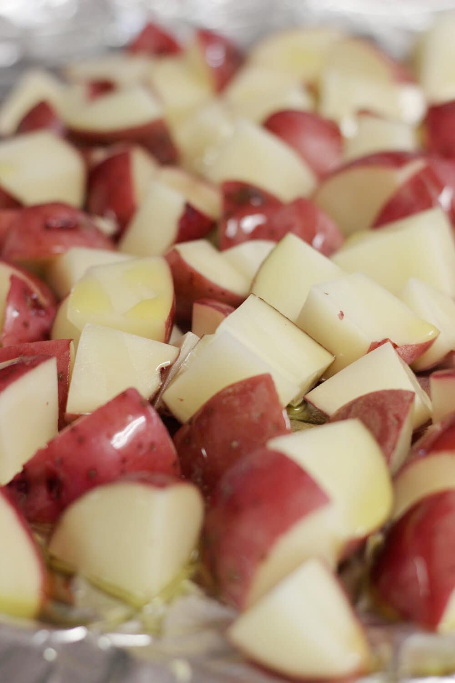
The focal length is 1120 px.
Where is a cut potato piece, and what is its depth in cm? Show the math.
Pixel: (131, 534)
Edges: (53, 554), (202, 513)
Size in pixels = √((202 − 53)² + (554 − 513)²) = 155 px
Actual size ≈ 3.3 cm
Distance = focal length × actual size ÷ size in pixels = 1120 × 3.3 ÷ 155 = 23.8 cm
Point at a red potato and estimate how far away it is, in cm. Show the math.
Pixel: (97, 456)
Edges: (15, 499), (161, 421)
Size in pixels = √((161 − 15)² + (499 − 421)²) = 166 px
Actual size ≈ 3.7 cm
Distance = focal length × actual size ÷ size in pixels = 1120 × 3.7 ÷ 166 = 25.0 cm
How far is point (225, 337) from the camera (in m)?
0.267
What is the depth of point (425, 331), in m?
0.283
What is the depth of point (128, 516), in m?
0.235
